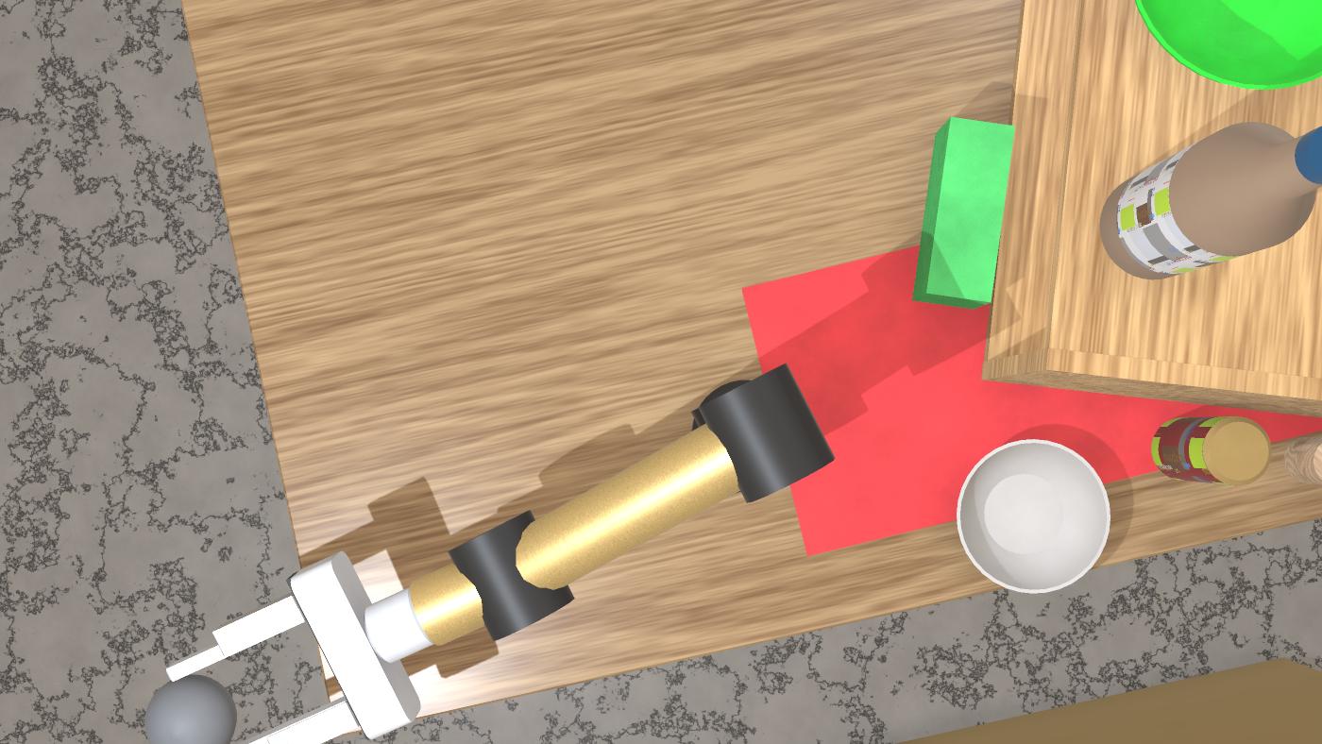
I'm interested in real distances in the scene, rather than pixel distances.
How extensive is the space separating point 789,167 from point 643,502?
39.3 centimetres

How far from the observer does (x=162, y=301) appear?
224.3cm

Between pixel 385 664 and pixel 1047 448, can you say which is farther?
pixel 1047 448

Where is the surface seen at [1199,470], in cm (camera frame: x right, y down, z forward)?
(42.1, 7.7, 121.2)

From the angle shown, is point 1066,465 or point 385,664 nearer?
point 385,664

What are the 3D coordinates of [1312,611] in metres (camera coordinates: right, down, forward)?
(0.934, 0.343, 2.226)

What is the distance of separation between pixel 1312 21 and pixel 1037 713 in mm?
1341

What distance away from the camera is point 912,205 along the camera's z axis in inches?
52.36

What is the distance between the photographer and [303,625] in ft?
7.304

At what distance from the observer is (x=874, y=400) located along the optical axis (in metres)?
1.322

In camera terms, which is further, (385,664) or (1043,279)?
(1043,279)

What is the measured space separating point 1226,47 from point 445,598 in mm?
682

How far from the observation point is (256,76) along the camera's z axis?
1334 mm

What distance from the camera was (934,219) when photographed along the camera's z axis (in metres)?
1.268

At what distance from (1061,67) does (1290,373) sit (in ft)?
1.164

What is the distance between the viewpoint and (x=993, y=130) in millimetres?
1259

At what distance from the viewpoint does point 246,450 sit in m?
2.235

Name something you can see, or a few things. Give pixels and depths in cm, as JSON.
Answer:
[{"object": "bottle", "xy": [1213, 201], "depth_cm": 90.1}, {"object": "can", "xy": [1211, 449], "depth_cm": 118.7}]
